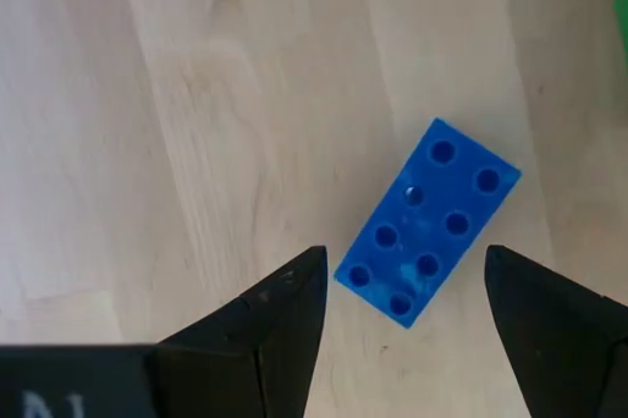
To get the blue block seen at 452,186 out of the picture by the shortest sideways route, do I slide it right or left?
right
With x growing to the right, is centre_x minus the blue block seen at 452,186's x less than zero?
yes
